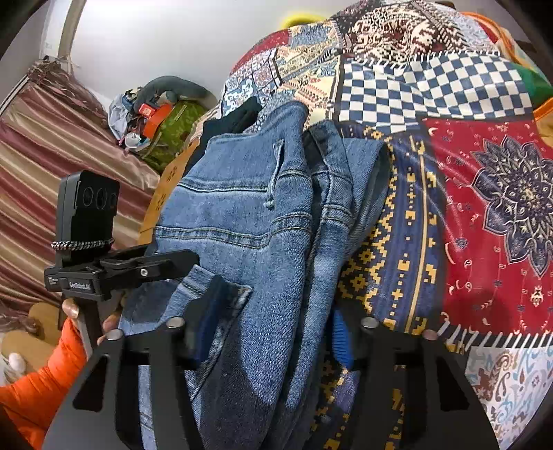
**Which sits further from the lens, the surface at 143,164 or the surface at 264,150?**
the surface at 143,164

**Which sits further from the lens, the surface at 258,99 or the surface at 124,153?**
the surface at 124,153

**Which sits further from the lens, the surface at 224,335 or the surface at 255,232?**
the surface at 255,232

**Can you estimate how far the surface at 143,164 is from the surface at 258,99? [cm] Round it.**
155 cm

